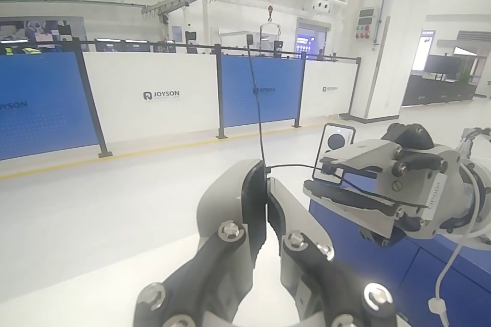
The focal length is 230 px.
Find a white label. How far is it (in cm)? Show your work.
Pixel: (428, 213)
Opposite edges: (426, 219), (442, 173)
Apparent size = √((442 - 426)² + (219 - 173)²) = 49 px
Physical size ≈ 4.5 cm
Distance = focal length × physical size / apparent size = 230 × 4.5 / 49 = 21.1 cm
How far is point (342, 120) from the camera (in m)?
4.46
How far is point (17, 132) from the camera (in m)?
2.05
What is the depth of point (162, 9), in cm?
570.4
